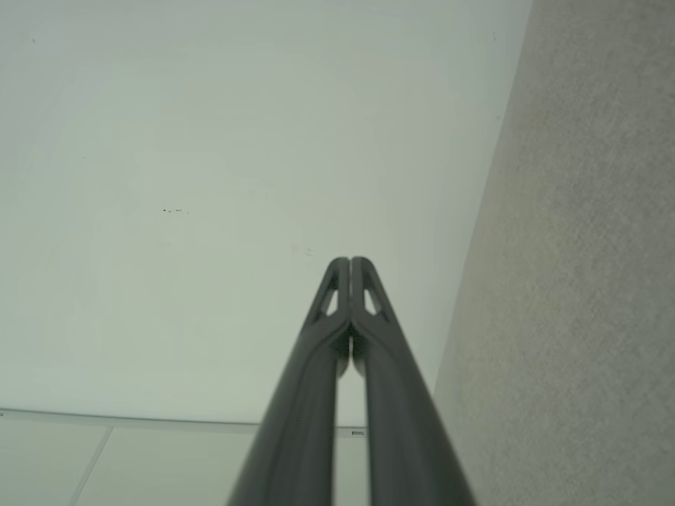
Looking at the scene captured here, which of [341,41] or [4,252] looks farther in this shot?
[4,252]

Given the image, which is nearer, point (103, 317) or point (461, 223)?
point (461, 223)

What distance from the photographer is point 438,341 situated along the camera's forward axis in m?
0.845

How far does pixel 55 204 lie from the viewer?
698 mm

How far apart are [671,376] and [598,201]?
9.8cm

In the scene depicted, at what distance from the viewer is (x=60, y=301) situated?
0.812 m

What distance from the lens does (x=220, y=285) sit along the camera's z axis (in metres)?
0.798

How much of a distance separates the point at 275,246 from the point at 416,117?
1.176ft

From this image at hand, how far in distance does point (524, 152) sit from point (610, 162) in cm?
10.8

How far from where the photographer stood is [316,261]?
737 mm

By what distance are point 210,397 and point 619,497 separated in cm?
98.7

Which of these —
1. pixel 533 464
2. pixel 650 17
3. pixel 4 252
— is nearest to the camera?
pixel 650 17

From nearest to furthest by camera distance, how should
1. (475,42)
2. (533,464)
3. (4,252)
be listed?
(533,464)
(475,42)
(4,252)

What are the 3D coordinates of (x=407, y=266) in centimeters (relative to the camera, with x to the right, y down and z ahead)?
(14.3, 2.6, 72.9)

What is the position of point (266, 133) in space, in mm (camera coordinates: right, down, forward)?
(-115, -194, 585)

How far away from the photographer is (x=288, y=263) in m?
0.747

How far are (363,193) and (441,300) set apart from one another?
0.303 metres

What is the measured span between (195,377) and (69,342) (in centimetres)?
31.1

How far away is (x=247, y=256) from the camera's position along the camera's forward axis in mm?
743

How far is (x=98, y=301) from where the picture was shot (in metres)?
0.808

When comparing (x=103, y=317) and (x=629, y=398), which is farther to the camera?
(x=103, y=317)

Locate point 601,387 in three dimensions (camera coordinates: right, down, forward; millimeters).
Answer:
(148, 75, 195)

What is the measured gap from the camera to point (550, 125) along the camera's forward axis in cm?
25.0
